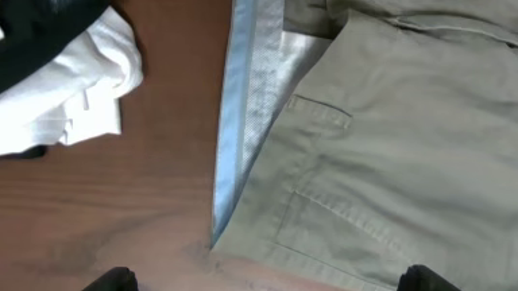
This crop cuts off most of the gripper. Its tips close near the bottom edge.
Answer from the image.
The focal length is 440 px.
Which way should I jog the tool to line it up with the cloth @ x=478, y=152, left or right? Right for the cloth @ x=478, y=152.
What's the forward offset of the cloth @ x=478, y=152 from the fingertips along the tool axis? Approx. 24.5 centimeters.
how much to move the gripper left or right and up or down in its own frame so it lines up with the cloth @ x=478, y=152 It's 17.0 centimeters to the right and 9.9 centimeters down.
